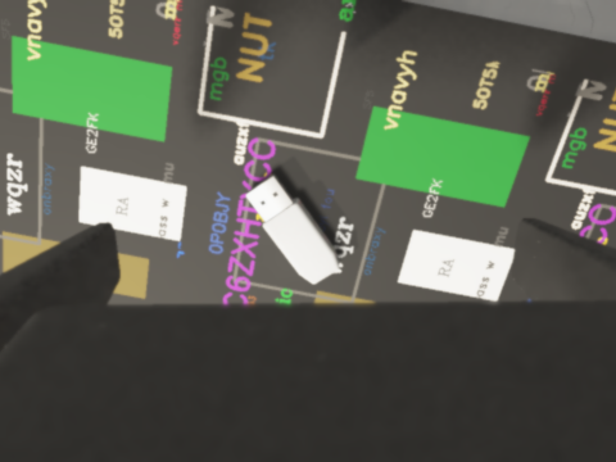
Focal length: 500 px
What's the straight distance from the surface at [58, 7] over to the book at pixel [336, 126]? Roughly is fine. Don't use digits. ten centimetres
What's the z-distance of the plug at pixel [294, 230] from the camera? Roughly is fine. Don't use digits. eighteen centimetres
How far do you reckon the surface at [385, 247] is from the plug at pixel [294, 230]? Roughly is fine. Don't use digits. four centimetres
Camera distance of the surface at [45, 245]? Roughly is fine. Don't use digits. nineteen centimetres
